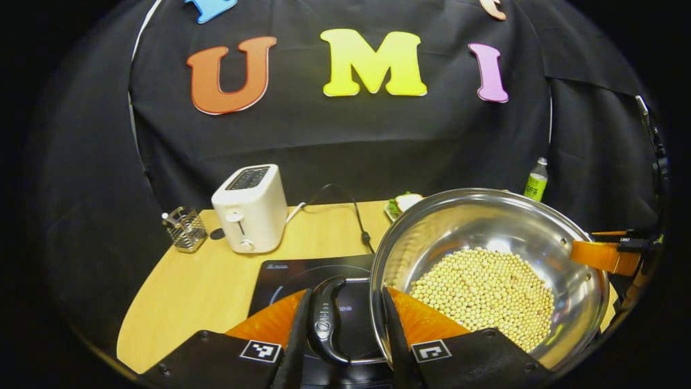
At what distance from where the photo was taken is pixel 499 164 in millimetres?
721

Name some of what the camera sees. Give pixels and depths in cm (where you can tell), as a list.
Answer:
- black induction cooktop (289, 274): 35.3 cm
- steel pot (463, 227): 23.7 cm
- black handle (328, 320): 11.2 cm
- white toaster (250, 207): 40.3 cm
- wire holder (185, 228)

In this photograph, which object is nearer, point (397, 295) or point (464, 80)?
point (397, 295)

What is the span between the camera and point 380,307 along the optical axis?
0.123 m

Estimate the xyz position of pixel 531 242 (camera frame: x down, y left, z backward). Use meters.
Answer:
(0.074, -0.250, -0.207)

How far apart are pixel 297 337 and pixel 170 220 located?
1.491 ft

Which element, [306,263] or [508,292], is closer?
[508,292]

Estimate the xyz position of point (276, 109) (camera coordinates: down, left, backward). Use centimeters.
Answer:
(-30.3, 22.0, -61.6)

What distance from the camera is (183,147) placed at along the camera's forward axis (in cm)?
59.0

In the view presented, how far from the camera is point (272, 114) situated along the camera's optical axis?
24.42 inches

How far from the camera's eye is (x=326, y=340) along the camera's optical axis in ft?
0.324

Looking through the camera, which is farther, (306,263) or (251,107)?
(251,107)

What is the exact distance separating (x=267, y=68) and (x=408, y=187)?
0.672 meters

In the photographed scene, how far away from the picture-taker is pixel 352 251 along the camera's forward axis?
47.2cm

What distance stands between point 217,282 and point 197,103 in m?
0.619

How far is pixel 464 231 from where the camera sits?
238mm

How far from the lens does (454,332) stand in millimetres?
74

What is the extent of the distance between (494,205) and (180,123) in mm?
872
